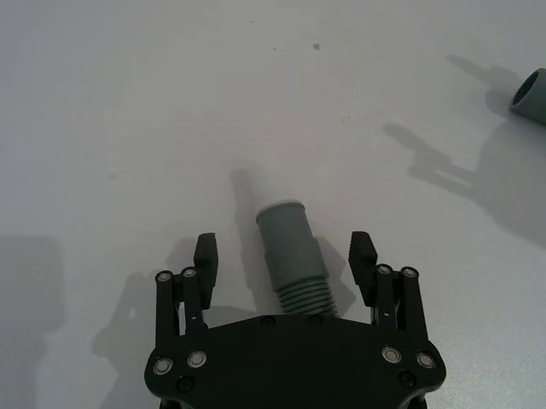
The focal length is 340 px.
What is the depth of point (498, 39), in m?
0.283
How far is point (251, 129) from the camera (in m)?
0.235
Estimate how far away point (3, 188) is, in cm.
20.9
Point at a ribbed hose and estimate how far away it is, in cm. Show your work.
Pixel: (310, 296)
Opposite edges: (282, 310), (331, 294)
Apparent span = √((331 - 282)² + (310 - 294)²) = 52 px
Physical span ≈ 2.6 cm
Depth = focal length × physical span / apparent span = 340 × 2.6 / 52 = 17.0 cm
